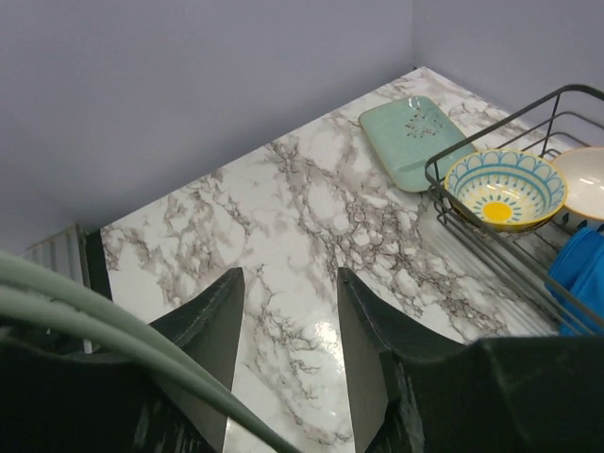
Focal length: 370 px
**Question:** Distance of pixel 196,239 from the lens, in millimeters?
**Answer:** 592 millimeters.

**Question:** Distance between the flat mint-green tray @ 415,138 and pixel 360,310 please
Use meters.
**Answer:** 0.573 meters.

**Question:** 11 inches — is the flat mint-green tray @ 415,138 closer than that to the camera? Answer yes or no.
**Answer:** No.

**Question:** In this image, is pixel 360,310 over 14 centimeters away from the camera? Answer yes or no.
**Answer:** No.

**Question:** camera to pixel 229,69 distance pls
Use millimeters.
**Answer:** 621 millimeters.

